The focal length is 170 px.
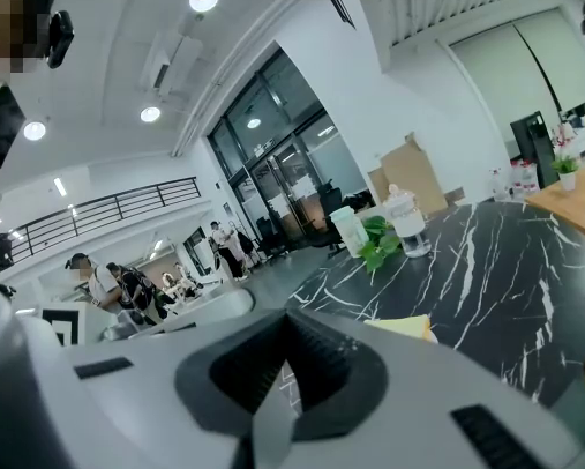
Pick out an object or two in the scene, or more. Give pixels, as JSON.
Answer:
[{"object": "bread", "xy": [404, 328]}]

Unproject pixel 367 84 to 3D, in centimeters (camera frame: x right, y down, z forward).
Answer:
(124.8, -239.6, 215.5)

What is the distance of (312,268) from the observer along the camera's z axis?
260.6cm

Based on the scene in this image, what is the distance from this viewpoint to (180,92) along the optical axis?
3103mm

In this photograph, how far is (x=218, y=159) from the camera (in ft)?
15.09

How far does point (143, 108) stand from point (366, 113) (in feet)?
16.54

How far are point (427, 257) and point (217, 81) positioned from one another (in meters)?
5.01

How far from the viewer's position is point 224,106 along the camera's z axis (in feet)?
12.31

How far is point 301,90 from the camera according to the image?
295.4 centimetres

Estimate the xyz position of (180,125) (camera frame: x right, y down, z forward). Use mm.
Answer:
(-3338, -3243, 4080)

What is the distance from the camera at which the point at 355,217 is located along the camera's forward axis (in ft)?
1.97

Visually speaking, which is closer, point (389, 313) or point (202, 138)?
point (389, 313)

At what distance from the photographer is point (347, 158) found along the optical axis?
3138 mm

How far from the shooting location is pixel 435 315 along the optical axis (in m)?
0.23

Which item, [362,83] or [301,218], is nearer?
[362,83]

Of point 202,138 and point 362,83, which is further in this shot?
point 202,138

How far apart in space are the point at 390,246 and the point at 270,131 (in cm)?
410.3

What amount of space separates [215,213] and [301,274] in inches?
143.42
